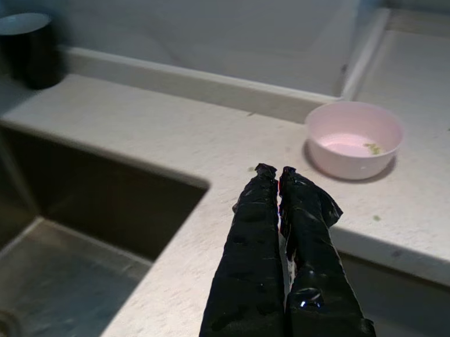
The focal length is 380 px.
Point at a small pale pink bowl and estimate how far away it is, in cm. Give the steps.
Position in the image: (354, 131)
Edges: (307, 140), (402, 140)
Apparent span = 402 - 307 = 95 px
Actual span: about 11.9 cm
Distance from the camera = focal length * actual span / apparent span = 380 * 11.9 / 95 = 47.6 cm
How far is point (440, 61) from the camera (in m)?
0.664
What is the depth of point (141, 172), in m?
0.502
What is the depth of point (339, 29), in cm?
45.1
